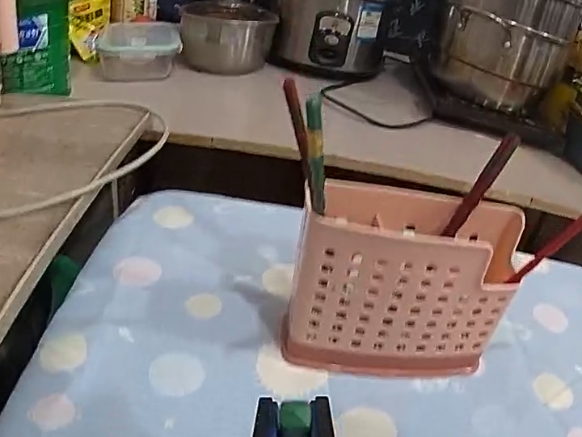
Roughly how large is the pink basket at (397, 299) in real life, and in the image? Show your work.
Physical size ≈ 15.8 cm
Edges: (391, 376), (417, 192)
Apparent size = sqrt((417 - 391)^2 + (376 - 192)^2) = 186 px
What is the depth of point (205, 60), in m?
0.827
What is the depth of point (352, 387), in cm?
41.0
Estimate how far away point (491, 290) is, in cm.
37.2
